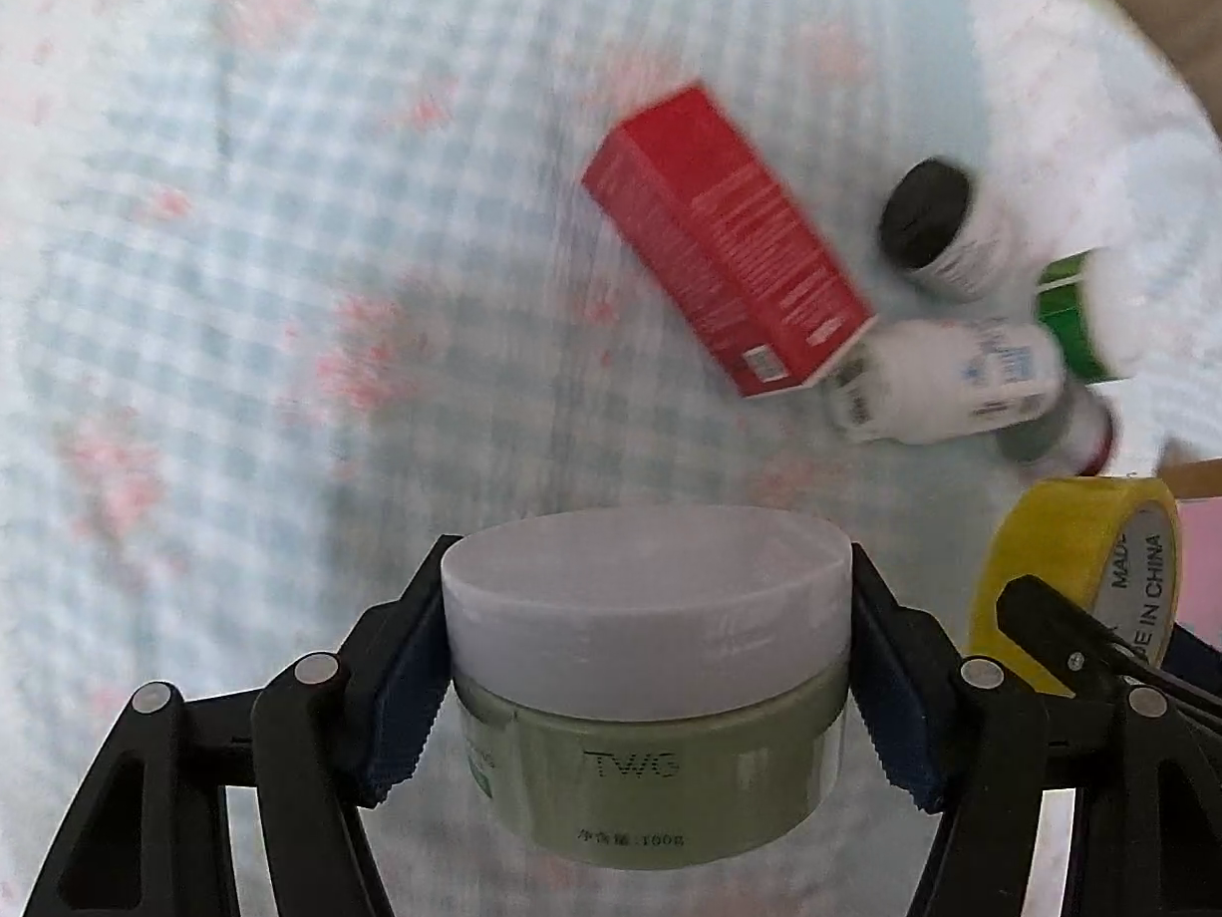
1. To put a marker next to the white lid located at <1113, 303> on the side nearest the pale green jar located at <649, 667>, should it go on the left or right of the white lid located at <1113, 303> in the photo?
Left
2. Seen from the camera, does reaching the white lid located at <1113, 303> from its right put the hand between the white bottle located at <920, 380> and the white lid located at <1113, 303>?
No
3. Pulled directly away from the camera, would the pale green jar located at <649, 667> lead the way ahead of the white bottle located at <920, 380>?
No
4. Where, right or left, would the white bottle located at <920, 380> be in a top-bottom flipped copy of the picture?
Right
